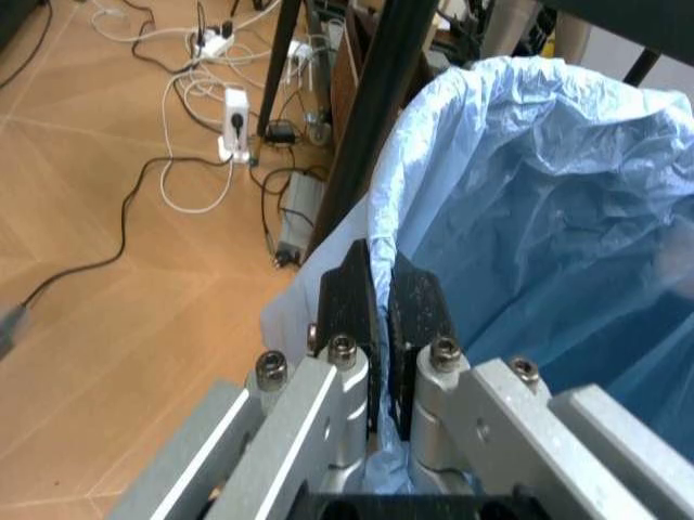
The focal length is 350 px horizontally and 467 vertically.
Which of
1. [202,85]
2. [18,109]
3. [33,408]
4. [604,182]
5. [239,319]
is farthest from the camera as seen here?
[202,85]

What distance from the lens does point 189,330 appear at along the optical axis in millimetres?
805

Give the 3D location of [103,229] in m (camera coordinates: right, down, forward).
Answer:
(-0.611, -0.060, 0.873)

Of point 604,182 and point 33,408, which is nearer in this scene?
point 604,182

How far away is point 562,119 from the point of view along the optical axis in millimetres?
153

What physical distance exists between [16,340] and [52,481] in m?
0.241

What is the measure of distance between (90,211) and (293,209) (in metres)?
0.523

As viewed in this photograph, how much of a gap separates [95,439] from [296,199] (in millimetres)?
662

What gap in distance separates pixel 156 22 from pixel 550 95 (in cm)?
172.3

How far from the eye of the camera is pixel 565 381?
0.727 feet

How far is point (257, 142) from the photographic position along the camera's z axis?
112.0cm

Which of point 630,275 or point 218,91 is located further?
point 218,91

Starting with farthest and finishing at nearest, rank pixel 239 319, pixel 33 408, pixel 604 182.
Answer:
1. pixel 239 319
2. pixel 33 408
3. pixel 604 182

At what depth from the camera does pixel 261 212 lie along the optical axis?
1068 millimetres

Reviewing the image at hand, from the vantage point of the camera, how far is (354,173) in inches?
14.55

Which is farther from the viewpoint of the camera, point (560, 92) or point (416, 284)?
point (560, 92)

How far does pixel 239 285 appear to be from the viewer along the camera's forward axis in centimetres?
91.1

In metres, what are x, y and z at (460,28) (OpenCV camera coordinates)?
(0.730, -1.112, 2.226)

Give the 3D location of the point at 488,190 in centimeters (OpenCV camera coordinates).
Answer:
(7.2, -2.7, 17.7)

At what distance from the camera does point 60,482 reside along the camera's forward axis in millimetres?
595

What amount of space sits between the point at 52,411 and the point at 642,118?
2.873ft

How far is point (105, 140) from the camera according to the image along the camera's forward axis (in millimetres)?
1024

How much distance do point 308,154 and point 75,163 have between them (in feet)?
2.310
